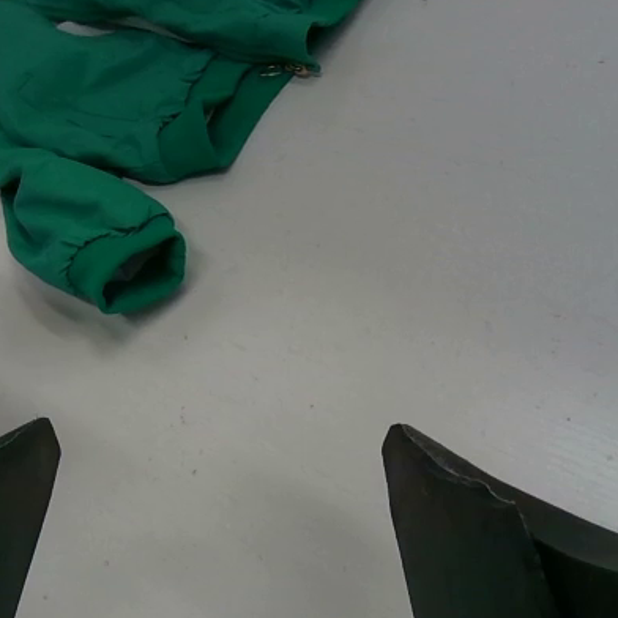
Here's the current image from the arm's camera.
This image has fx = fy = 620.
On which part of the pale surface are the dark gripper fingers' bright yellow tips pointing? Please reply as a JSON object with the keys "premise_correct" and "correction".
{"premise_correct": false, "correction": "The tips of the gripper fingers are not bright yellow; they are dark, like the rest of the fingers."}

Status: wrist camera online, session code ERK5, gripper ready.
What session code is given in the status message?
The session code is ERK5.

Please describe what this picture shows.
A green garment with gathered cuffs and a zip lies at the upper left of a pale, lightly speckled surface, with two dark gripper fingers visible at the lower edge.

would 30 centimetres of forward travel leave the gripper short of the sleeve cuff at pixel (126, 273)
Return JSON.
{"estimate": false}

